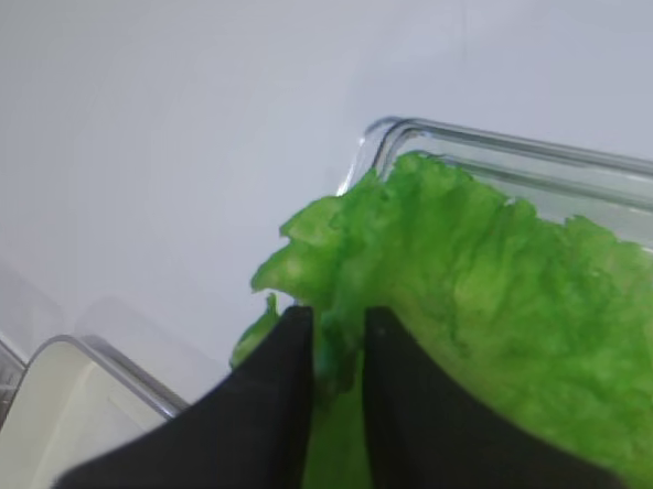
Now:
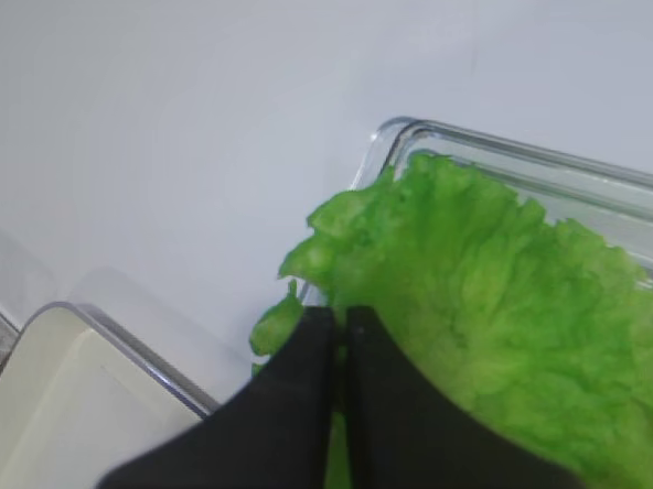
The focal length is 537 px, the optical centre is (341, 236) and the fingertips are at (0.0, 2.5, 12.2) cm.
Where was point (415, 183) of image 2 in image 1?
[399, 185]
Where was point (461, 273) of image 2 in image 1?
[453, 276]
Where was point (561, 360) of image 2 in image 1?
[572, 366]
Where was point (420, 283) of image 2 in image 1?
[410, 287]
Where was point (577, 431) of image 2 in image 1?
[592, 445]
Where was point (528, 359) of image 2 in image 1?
[537, 366]
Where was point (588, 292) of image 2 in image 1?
[598, 292]
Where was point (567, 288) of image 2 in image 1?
[574, 288]
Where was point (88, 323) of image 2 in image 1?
[91, 356]
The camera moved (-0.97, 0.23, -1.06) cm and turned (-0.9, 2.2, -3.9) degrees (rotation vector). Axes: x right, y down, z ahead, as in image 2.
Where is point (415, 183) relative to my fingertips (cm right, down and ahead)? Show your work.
Same point in image 1: (399, 185)
Lens distortion: small
Without the rotation = (399, 185) rotated by (0.9, -2.2, 3.9) degrees = (382, 180)
Disparity in x = 382 - 415 = -33 px
Pixels from centre = 382 - 341 = 41 px
Depth = (focal length · move right - pixels from centre · move ahead) / disparity = (537 · (-0.97) - 41 · (-1.06)) / (-33) = (-520.89 - (-43.46)) / (-33) = -477.43 / (-33) = 14.5 cm
Right of the camera = (x - centre x) · depth / focal length = (415 - 341) · 14.5 / 537 = 2.0 cm
Down from the camera = (y - centre y) · depth / focal length = (183 - 236) · 14.5 / 537 = -1.4 cm
From the fingertips = (right, down, depth) - fingertips = (2.0, -1.4, 14.5) - (0.0, 2.5, 12.2) = (2.0, -3.9, 2.3) cm
Between the fingers? no
